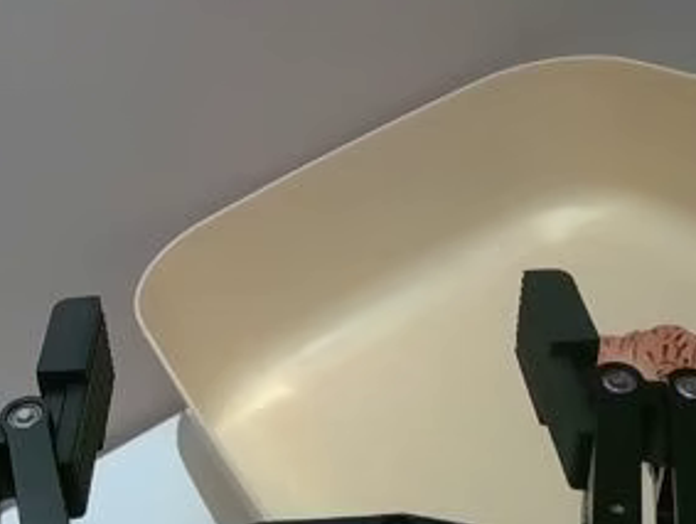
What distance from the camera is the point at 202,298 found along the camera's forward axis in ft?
1.28

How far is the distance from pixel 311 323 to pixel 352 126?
8.9 centimetres

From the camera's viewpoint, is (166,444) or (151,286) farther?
(166,444)

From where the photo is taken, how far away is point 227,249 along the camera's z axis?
1.294ft

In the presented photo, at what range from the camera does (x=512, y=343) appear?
0.41 m

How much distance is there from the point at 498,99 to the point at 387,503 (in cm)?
19.2

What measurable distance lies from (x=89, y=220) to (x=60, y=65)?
65 mm

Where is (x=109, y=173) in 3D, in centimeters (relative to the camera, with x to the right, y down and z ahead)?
(-9.4, -3.5, 37.3)

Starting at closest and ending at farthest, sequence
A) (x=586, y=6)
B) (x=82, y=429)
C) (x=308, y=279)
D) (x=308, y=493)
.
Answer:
(x=82, y=429) < (x=308, y=493) < (x=308, y=279) < (x=586, y=6)

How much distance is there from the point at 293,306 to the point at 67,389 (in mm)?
257

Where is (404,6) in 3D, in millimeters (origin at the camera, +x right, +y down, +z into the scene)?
(25, -113, 423)

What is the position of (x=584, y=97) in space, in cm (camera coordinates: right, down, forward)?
(10.8, -7.6, 45.1)

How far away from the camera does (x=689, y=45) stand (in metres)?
0.54

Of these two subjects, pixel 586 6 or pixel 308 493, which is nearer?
pixel 308 493

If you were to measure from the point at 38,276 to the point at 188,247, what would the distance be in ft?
0.20

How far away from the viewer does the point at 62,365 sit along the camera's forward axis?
16.6 centimetres

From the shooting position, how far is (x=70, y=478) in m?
0.15

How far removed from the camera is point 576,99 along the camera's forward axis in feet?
1.48

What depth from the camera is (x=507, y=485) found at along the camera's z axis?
1.150 feet

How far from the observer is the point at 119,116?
0.37 metres

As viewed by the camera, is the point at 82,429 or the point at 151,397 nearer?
the point at 82,429

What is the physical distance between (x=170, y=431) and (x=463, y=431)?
132mm

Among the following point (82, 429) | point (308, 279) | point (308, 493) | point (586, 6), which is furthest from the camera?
point (586, 6)
